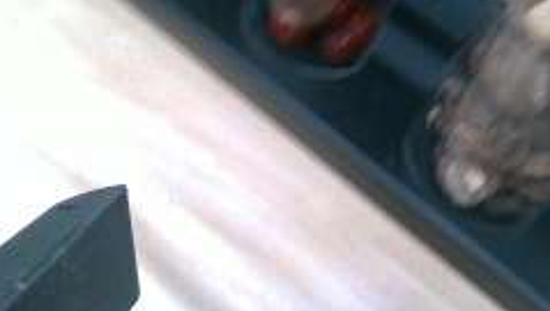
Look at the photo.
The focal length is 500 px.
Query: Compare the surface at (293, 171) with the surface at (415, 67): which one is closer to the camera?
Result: the surface at (293, 171)
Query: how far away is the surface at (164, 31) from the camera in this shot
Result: approximately 0.260 m
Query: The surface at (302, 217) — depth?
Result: approximately 0.211 m
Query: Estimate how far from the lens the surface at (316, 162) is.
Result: approximately 0.231 m
